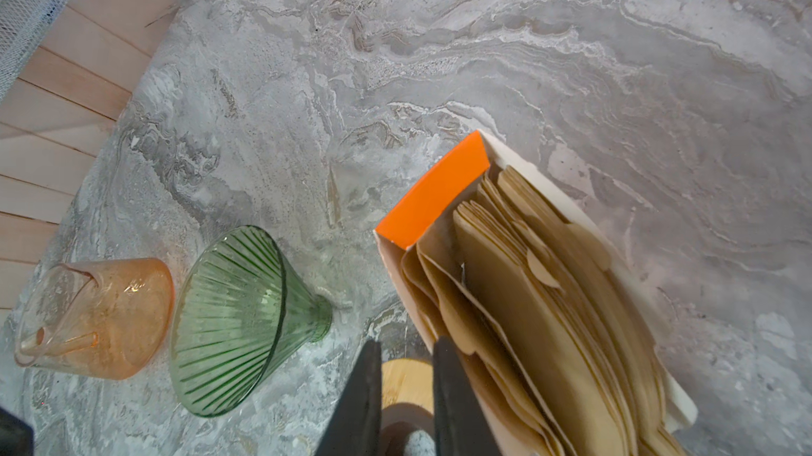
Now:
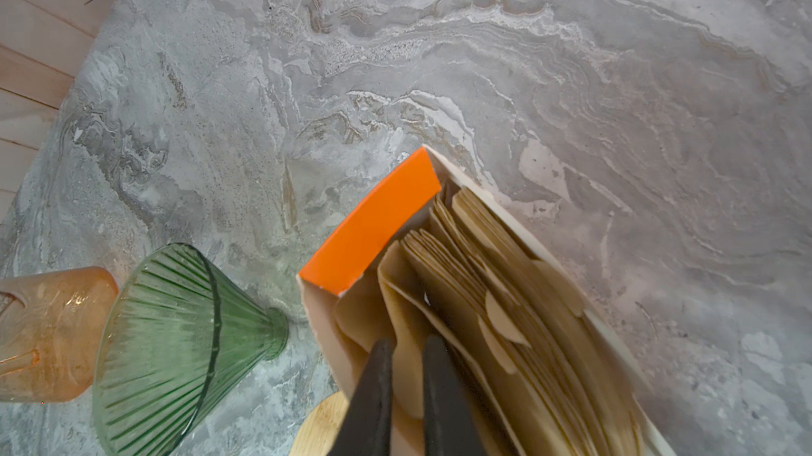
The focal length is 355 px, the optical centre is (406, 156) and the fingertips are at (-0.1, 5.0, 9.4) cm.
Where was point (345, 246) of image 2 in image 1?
[411, 210]
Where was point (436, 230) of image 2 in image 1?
[484, 201]
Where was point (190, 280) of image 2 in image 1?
[258, 256]
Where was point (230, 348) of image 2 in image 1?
[292, 316]
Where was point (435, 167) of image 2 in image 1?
[485, 148]
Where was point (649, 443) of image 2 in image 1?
[670, 403]
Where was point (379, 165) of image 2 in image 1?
[417, 167]
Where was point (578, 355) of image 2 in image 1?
[604, 304]
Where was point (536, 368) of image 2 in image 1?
[570, 311]
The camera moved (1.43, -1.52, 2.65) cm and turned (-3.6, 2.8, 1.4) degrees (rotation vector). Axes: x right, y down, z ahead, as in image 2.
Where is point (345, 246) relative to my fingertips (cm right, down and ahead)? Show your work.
Match in image 1: (411, 210)
Lens distortion: small
Without the rotation = (411, 210) rotated by (3.6, -2.8, -1.4) degrees = (395, 187)
Shift in y = 187 − 246 = -59 px
Pixels from centre = 187 − 156 = 31 px
Depth = (focal length × move down − pixels from centre × move ahead) ÷ shift = (355 × (-1.52) − 31 × 2.65) ÷ (-59) = (-539.6 − 82.15) ÷ (-59) = -621.75 ÷ (-59) = 10.5 cm
Right of the camera ≈ -1.8 cm
Down from the camera ≈ 2.5 cm
Offset = (right, down, depth) − fingertips = (-1.8, 2.5, 10.5) − (-0.1, 5.0, 9.4) = (-1.7, -2.5, 1.1) cm
Would the fingertips close on that exact spot? no
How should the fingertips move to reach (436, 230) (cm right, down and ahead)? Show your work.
Match in image 1: (484, 201)
Lens distortion: small
Without the rotation = (484, 201) rotated by (3.6, -2.8, -1.4) degrees = (466, 176)
Shift in y = 176 − 230 = -54 px
Pixels from centre = 176 − 156 = 20 px
Depth = (focal length × move down − pixels from centre × move ahead) ÷ shift = (355 × (-1.52) − 20 × 2.65) ÷ (-54) = (-539.6 − 53) ÷ (-54) = -592.6 ÷ (-54) = 11.0 cm
Right of the camera = (x − centre x) × depth ÷ focal length = (436 − 406) × 11.0 ÷ 355 = 0.9 cm
Down from the camera = (y − centre y) × depth ÷ focal length = (230 − 156) × 11.0 ÷ 355 = 2.3 cm
Offset = (right, down, depth) − fingertips = (0.9, 2.3, 11.0) − (-0.1, 5.0, 9.4) = (1.0, -2.7, 1.6) cm
Would the fingertips close on that exact spot? no
